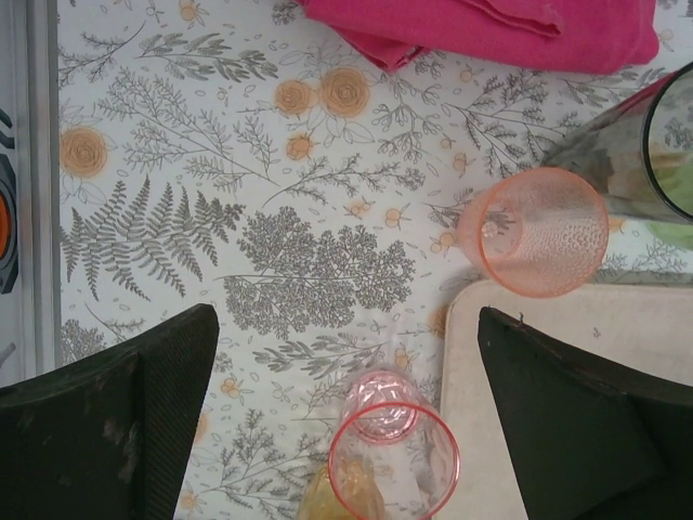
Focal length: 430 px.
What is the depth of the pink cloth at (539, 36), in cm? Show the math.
True size ≈ 23.5 cm
Edge pixels: (343, 36), (656, 36)
Apparent size = 656 - 343 = 313 px
Depth = focal length · true size / apparent size = 430 · 23.5 / 313 = 32.3 cm
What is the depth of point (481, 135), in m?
0.338
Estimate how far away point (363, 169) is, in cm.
34.0
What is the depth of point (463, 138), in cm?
33.8
